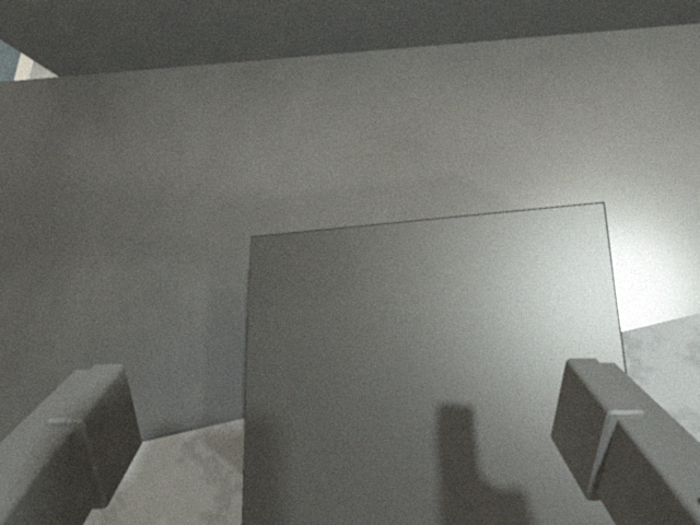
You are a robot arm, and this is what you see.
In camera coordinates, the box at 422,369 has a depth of 197 millimeters.
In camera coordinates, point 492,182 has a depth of 273 millimeters.
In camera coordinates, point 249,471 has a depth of 212 millimeters.
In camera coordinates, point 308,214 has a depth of 305 millimeters.
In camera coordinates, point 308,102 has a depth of 322 millimeters.
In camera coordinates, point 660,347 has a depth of 231 millimeters.
